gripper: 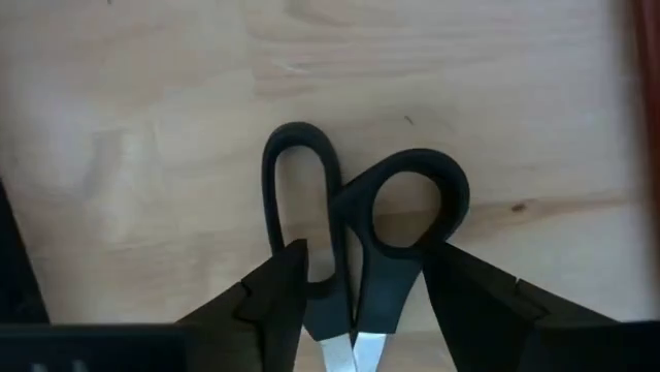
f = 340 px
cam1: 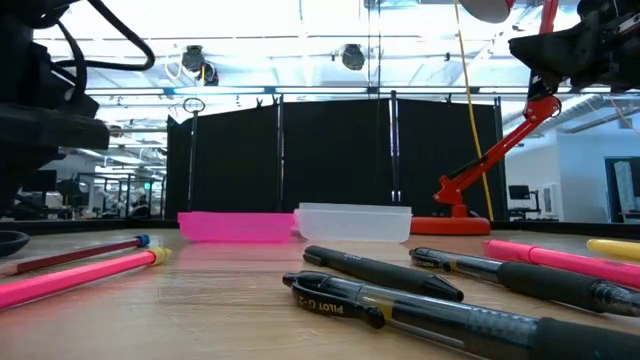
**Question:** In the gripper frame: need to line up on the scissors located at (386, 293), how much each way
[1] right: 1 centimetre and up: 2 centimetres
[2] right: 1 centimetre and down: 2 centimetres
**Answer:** [2]

